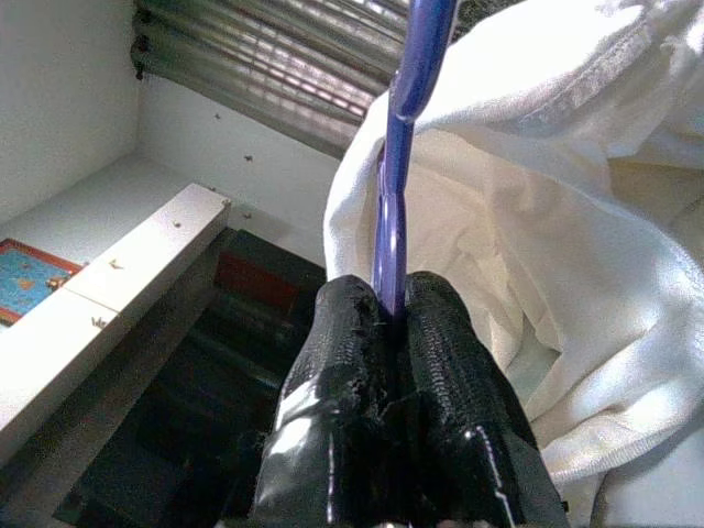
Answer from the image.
Could you figure out which of the surface at column 642, row 406 and the surface at column 350, row 371 is farther away?
the surface at column 642, row 406
Of the surface at column 679, row 409 and the surface at column 417, row 74, which has the smaller depth?
the surface at column 417, row 74
Taking depth into account, what's the distance between the surface at column 679, row 409 and the surface at column 364, row 315?
roughly 20.0 cm
So how far away from us is the surface at column 364, row 315 in this picture?
roughly 7.6 cm
What's the distance from my viewpoint to the surface at column 415, row 87?
roughly 7.2 cm
What's the distance from my viewpoint to the surface at column 284, row 403?
roughly 6.2 cm
how far apart the surface at column 417, row 74 and the surface at column 415, row 87
roughly 0.2 cm
